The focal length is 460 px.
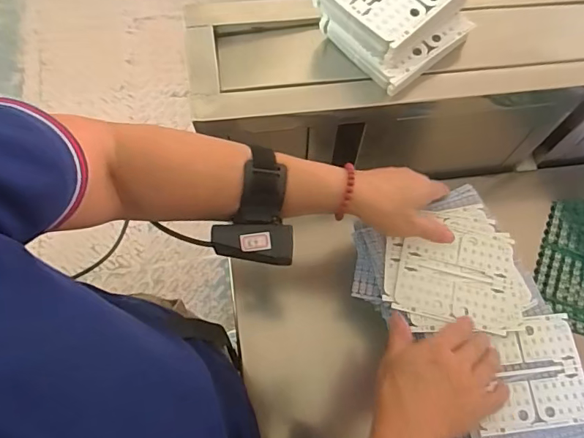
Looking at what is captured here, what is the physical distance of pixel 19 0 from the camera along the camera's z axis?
70.02 inches

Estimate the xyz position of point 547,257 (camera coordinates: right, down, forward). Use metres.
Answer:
(0.349, 0.053, 0.599)

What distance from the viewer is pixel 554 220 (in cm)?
61.7

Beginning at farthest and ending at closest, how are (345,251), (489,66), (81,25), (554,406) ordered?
(81,25), (345,251), (489,66), (554,406)

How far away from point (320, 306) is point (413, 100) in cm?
37.8

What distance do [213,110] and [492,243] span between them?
31.9 centimetres

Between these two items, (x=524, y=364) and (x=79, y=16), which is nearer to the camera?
(x=524, y=364)

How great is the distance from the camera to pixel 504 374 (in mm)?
432

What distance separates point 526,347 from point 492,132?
26.2 cm

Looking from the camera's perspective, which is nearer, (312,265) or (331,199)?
(331,199)

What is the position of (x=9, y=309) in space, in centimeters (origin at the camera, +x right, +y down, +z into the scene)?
(-13.3, 4.3, 23.0)

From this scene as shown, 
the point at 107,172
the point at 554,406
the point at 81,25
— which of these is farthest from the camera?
the point at 81,25

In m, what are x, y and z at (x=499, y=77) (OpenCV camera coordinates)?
(0.219, -0.148, 0.474)

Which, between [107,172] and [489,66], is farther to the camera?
[489,66]

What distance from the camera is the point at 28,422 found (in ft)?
0.633

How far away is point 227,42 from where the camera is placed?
1.674ft

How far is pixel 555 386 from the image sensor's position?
428 mm

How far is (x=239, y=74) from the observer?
1.734 ft

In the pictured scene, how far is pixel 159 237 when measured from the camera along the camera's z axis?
4.806 ft

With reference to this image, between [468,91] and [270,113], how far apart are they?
0.674 ft

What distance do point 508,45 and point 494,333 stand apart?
1.002 ft

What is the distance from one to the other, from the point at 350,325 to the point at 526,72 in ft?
1.400

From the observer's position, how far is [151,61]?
1697mm
